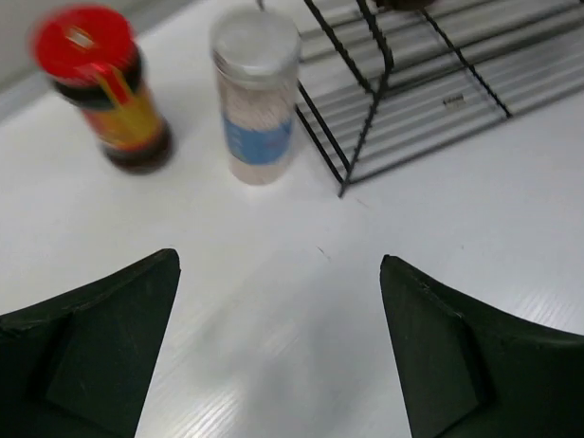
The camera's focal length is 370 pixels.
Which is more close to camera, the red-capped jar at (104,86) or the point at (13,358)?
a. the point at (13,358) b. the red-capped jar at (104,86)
a.
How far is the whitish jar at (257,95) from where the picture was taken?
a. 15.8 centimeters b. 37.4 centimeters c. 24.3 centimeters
c.
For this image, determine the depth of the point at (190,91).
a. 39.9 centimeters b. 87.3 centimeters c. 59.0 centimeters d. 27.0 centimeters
a.
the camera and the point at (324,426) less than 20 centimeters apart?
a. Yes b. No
b.
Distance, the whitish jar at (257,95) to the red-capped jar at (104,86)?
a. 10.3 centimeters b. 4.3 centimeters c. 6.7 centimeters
a.
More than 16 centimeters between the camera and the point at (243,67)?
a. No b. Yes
b.
